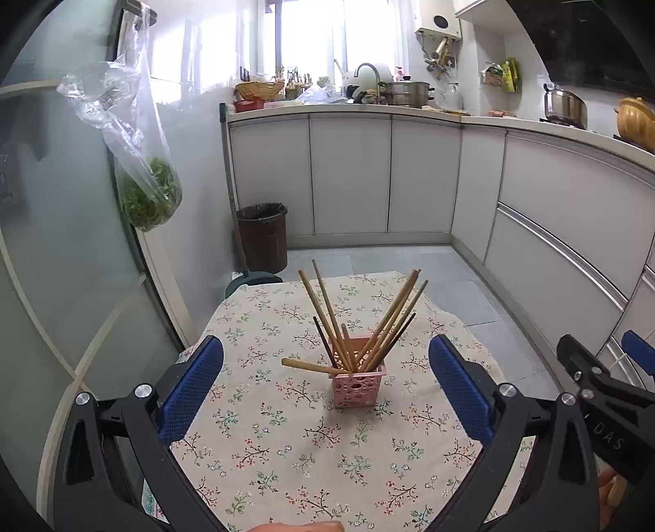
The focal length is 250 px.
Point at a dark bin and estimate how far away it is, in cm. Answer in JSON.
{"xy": [262, 222], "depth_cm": 105.3}
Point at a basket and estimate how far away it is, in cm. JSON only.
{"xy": [249, 89], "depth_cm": 102.1}
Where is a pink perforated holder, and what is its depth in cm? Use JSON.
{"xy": [353, 388], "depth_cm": 33.5}
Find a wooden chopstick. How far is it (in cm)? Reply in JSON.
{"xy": [292, 362], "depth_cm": 23.8}
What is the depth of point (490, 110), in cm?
116.1
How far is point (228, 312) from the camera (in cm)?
57.8
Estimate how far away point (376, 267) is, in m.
1.25
